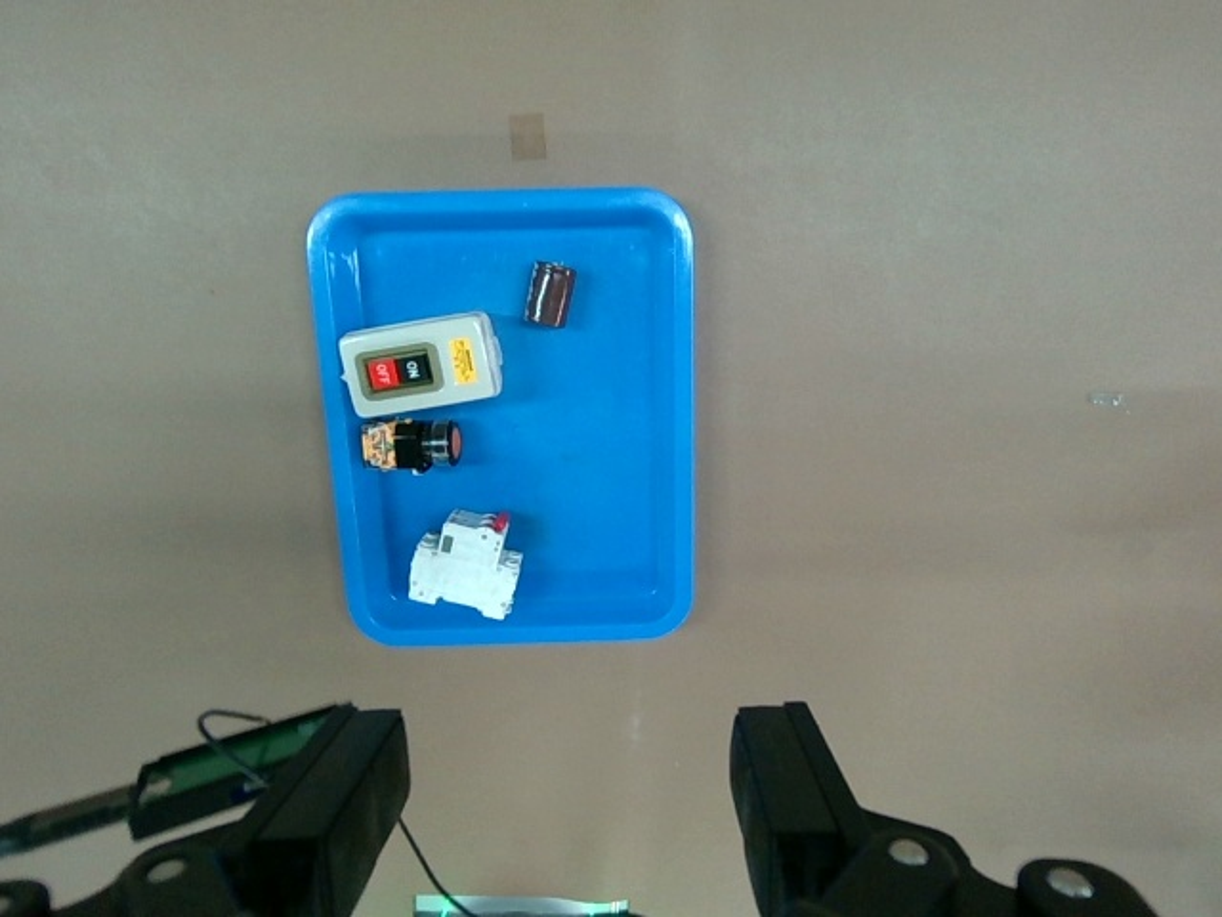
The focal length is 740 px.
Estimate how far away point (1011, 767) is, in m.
0.645
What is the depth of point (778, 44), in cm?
50.0
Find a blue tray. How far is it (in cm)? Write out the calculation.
Position in the image: (583, 447)
Edge pixels: (499, 192), (508, 643)
Size in pixels = sqrt((508 - 499)^2 + (643 - 192)^2) = 451 px
Real size ≈ 33.0 cm
Distance from the camera = focal length * real size / size in pixels = 740 * 33.0 / 451 = 54.1 cm
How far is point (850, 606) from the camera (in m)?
0.604
